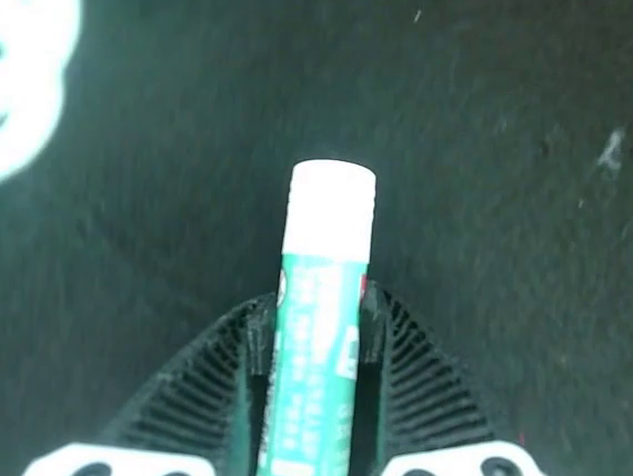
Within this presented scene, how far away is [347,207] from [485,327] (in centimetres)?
5.6

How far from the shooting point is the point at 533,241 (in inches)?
5.74

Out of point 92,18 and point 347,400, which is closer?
point 347,400

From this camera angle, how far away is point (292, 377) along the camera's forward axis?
0.119m

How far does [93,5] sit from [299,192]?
0.122 meters

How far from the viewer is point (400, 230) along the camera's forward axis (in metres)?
0.154

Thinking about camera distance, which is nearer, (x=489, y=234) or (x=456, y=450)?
(x=456, y=450)

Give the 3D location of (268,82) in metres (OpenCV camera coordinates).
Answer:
(-0.016, -0.052, 0.170)

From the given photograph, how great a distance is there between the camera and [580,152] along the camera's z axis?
5.80 inches

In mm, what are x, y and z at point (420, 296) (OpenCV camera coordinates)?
(31, 17, 149)

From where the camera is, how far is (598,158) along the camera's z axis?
0.146m

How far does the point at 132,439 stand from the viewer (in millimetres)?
88

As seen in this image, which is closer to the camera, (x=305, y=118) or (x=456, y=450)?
(x=456, y=450)

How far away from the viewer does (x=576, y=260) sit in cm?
14.3

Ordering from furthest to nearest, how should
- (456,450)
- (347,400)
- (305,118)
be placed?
(305,118) > (347,400) > (456,450)

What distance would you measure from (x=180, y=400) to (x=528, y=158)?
11.7 centimetres

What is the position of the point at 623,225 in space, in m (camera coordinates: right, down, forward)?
(0.087, -0.004, 0.142)

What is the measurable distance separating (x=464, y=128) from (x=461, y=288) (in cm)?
4.9

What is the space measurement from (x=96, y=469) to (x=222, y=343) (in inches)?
1.57

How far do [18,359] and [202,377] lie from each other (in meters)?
0.102

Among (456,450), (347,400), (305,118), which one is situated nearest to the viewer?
(456,450)

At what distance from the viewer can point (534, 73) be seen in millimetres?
154

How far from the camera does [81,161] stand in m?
0.178
